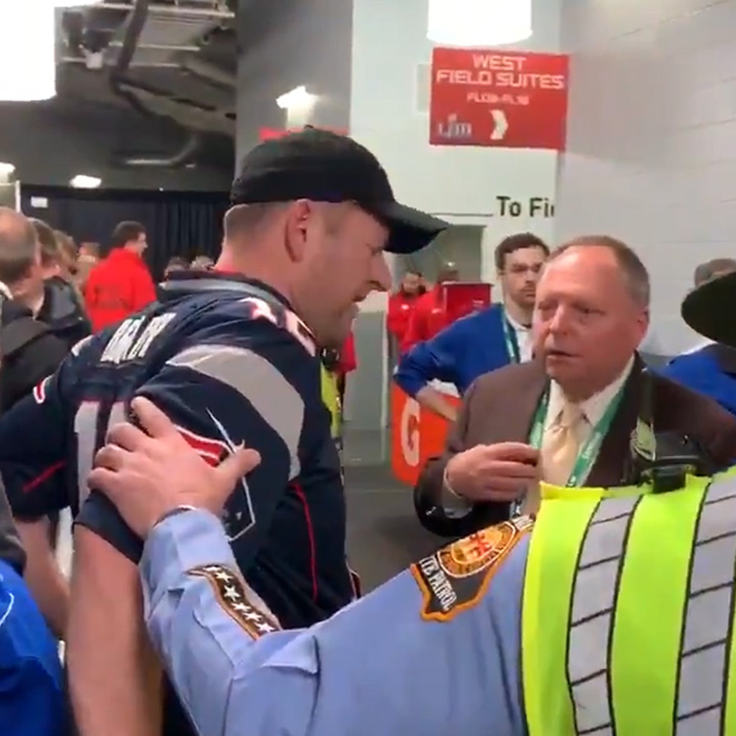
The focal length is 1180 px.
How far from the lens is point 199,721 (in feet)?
2.49

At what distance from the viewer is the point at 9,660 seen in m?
0.93

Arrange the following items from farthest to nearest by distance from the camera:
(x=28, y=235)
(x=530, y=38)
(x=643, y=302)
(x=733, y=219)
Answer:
(x=530, y=38)
(x=733, y=219)
(x=28, y=235)
(x=643, y=302)

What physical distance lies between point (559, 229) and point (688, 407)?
5072 millimetres

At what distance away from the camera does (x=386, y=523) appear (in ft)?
21.5

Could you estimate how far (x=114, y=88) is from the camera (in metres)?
16.0

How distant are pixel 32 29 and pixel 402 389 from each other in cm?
227

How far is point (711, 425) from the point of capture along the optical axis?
6.42ft

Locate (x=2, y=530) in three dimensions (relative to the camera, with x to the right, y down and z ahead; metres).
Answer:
(-0.33, 0.15, 1.05)

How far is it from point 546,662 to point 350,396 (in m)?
9.61

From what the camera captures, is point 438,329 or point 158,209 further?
point 158,209

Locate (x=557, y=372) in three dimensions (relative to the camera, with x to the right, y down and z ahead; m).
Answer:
(0.34, 0.01, 2.14)

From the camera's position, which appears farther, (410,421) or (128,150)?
(128,150)

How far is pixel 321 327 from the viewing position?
1.34 m

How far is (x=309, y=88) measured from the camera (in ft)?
36.1

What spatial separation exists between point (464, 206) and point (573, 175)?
3.12 m

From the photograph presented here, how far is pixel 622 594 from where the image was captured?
65 centimetres

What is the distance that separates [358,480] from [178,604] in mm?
7282

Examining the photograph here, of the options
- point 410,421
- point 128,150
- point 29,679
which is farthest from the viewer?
point 128,150

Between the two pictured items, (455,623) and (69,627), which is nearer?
(455,623)

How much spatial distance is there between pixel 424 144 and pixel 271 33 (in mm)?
3820

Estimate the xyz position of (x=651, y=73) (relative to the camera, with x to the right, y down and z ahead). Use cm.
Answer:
(143, -149, 596)

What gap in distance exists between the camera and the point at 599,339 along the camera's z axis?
2.16 meters
